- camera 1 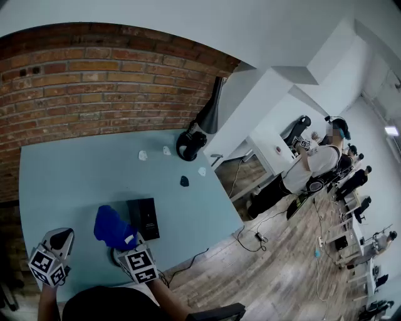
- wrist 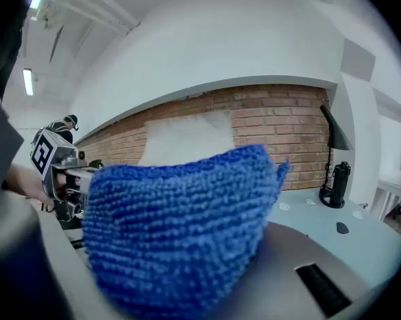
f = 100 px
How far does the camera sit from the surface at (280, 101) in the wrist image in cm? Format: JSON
{"result_cm": 50.1}
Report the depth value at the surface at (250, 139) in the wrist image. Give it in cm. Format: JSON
{"result_cm": 59.5}
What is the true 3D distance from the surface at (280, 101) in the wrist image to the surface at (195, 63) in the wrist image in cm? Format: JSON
{"result_cm": 57.9}
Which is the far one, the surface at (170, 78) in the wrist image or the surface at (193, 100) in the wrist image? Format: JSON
{"result": "surface at (193, 100) in the wrist image"}
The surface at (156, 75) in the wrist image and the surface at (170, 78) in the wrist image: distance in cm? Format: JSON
{"result_cm": 15.6}
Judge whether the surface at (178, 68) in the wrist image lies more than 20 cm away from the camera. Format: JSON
{"result": true}
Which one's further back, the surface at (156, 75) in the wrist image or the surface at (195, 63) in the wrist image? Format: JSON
{"result": "surface at (156, 75) in the wrist image"}
